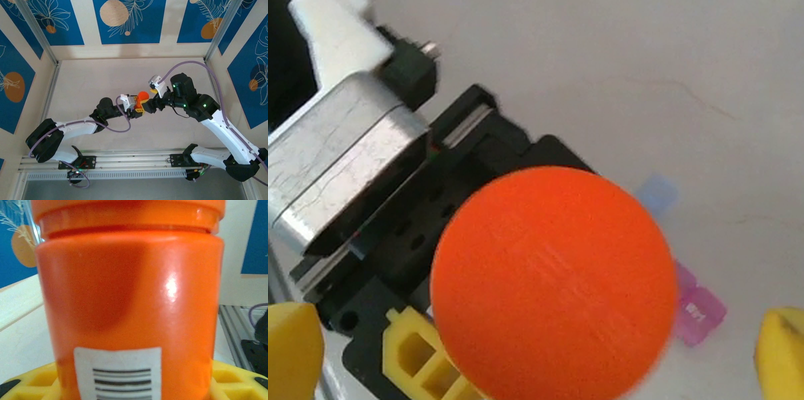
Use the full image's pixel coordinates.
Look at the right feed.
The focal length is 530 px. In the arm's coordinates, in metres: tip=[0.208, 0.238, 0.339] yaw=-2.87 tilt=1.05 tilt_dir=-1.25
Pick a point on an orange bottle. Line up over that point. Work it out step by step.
Orange bottle: at (552, 290)
Going straight down, the gripper lands at: (540, 334)
Gap right in the image: about 0.002 m
Gap up in the image: about 0.008 m
Image right, in the arm's axes = (cos(yaw), sin(yaw)) = (cos(-2.87), sin(-2.87)) = (-0.963, -0.268)
Image up, in the arm's axes = (-sin(yaw), cos(yaw)) = (0.268, -0.963)
Move = gap right * image right + gap up * image up = 0.002 * (-0.963, -0.268) + 0.008 * (0.268, -0.963) = (0.000, -0.008) m
Target = tip + move = (0.208, 0.238) + (0.000, -0.008) = (0.208, 0.230) m
Length of the move = sqrt(0.000^2 + (-0.008)^2) = 0.008 m
Lined up before the move (within 0.02 m)? 0.008 < 0.02, so yes
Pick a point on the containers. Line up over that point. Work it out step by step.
Containers: at (699, 306)
Going straight down, the gripper lands at: (540, 334)
Gap right in the image: about 0.092 m
Gap up in the image: about 0.088 m
Image right, in the arm's axes = (cos(yaw), sin(yaw)) = (cos(-2.87), sin(-2.87)) = (-0.963, -0.268)
Image up, in the arm's axes = (-sin(yaw), cos(yaw)) = (0.268, -0.963)
Move = gap right * image right + gap up * image up = 0.092 * (-0.963, -0.268) + 0.088 * (0.268, -0.963) = (-0.065, -0.109) m
Target = tip + move = (0.208, 0.238) + (-0.065, -0.109) = (0.143, 0.129) m
Length of the move = sqrt((-0.065)^2 + (-0.109)^2) = 0.127 m
Lined up before the move (within 0.02 m)? 0.127 >= 0.02, so no
